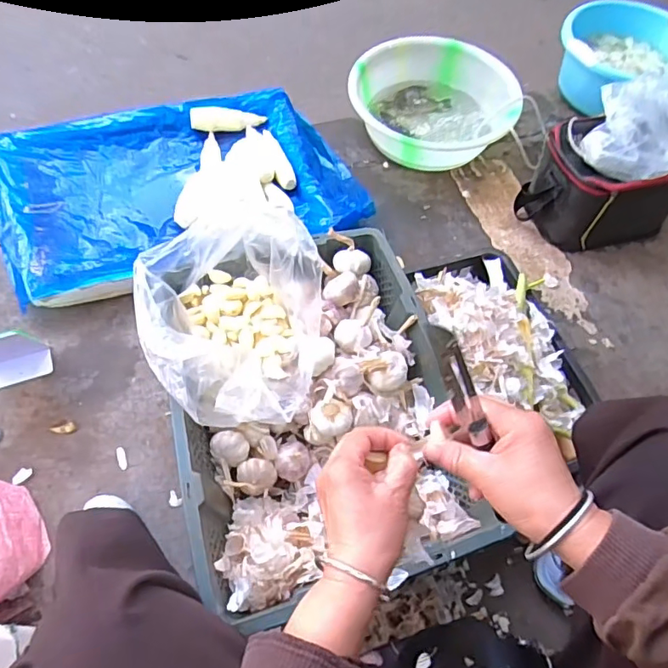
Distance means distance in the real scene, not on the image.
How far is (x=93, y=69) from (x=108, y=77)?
9.1 cm

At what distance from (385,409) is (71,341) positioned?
24.48 inches

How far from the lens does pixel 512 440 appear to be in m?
0.365

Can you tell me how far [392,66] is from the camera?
128.1 centimetres

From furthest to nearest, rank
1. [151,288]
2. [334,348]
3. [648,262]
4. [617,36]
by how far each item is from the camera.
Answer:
1. [617,36]
2. [648,262]
3. [334,348]
4. [151,288]

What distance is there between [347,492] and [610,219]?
95.9cm

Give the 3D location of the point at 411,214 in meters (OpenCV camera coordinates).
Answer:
(0.174, -0.267, 1.167)

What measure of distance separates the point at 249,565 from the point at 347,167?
91.6cm

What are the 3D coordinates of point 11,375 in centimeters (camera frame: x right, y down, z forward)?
(-57.4, 7.3, 92.8)

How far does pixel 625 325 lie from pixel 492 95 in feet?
2.125

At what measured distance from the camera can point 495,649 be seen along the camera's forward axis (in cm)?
43.1

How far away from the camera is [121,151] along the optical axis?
1.177 metres

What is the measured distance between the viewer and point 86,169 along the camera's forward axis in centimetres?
113.9

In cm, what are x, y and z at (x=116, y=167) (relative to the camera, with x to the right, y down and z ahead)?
(-48.3, -36.8, 115.7)

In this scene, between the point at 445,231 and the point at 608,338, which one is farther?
the point at 445,231

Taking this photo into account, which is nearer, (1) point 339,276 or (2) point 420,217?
(1) point 339,276

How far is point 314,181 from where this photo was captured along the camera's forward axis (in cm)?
113.2

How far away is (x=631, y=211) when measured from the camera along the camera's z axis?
42.05 inches

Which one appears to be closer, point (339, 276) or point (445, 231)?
point (339, 276)

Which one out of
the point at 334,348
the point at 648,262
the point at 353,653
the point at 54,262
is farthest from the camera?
the point at 648,262

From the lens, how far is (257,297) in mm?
726

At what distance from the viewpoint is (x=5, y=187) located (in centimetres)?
105.3

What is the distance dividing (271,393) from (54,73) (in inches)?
94.23
